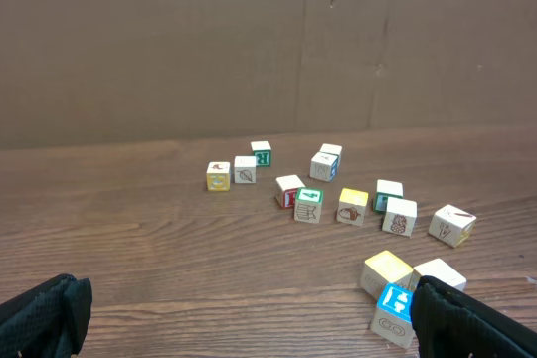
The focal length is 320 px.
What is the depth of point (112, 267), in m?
0.331
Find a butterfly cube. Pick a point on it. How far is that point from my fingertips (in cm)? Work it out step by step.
Where the fingertips would meet: pixel (236, 294), depth ≈ 9.5 cm
Butterfly cube: pixel (450, 228), depth ≈ 34.0 cm
Forward = object depth − fingertip depth = 34.0 − 9.5 = 24.5 cm
Right of the fingertips ≈ 22.5 cm
Down from the fingertips ≈ 1.7 cm
Distance = √(forward² + right² + down²) = √(24.5² + 22.5² + 1.7²) = 33.3 cm
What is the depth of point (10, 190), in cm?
47.2
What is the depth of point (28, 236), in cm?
37.9
